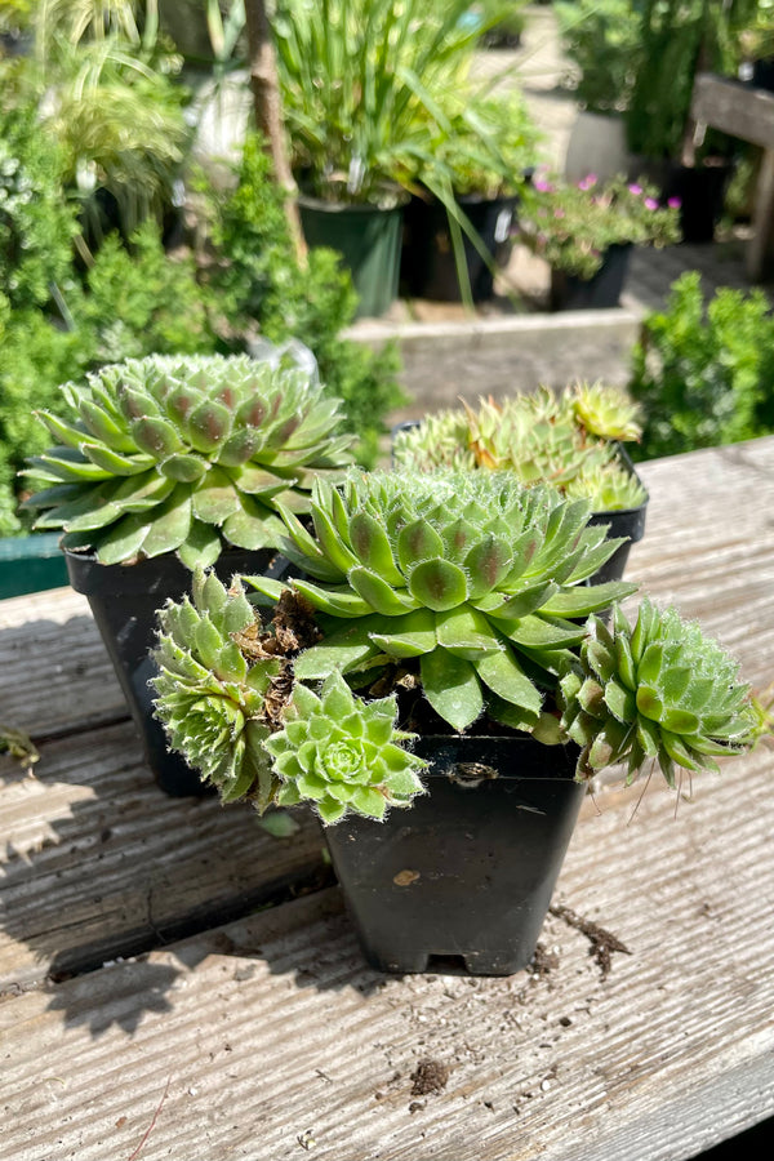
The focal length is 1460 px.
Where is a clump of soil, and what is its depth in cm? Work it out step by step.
Pixel: (594, 938)
Endpoints: (556, 904), (630, 955)
Size in the image = sqrt((630 - 556)^2 + (955 - 904)^2) = 90 px
Actual size ≈ 3.1 cm
Depth = focal length * actual size / size in the image = 1460 * 3.1 / 90 = 50.3 cm
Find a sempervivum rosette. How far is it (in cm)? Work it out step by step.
Pixel: (452, 585)
Endpoints: (254, 577), (634, 588)
Size in the image = sqrt((634 - 254)^2 + (588 - 577)^2) = 380 px
Actual size ≈ 11.6 cm
Depth = focal length * actual size / size in the image = 1460 * 11.6 / 380 = 44.6 cm
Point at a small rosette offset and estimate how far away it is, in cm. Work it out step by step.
Pixel: (654, 695)
Endpoints: (561, 683), (752, 711)
Size in the image = sqrt((752 - 561)^2 + (711 - 683)^2) = 193 px
Actual size ≈ 5.7 cm
Depth = focal length * actual size / size in the image = 1460 * 5.7 / 193 = 43.1 cm
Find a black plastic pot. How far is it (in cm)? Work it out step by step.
Pixel: (463, 855)
Endpoints: (368, 959), (569, 747)
Size in the image = sqrt((569 - 368)^2 + (959 - 747)^2) = 292 px
Actual size ≈ 9.4 cm
Depth = focal length * actual size / size in the image = 1460 * 9.4 / 292 = 47.0 cm
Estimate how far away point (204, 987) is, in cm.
49.0
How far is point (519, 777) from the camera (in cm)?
44.3
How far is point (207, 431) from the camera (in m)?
0.511
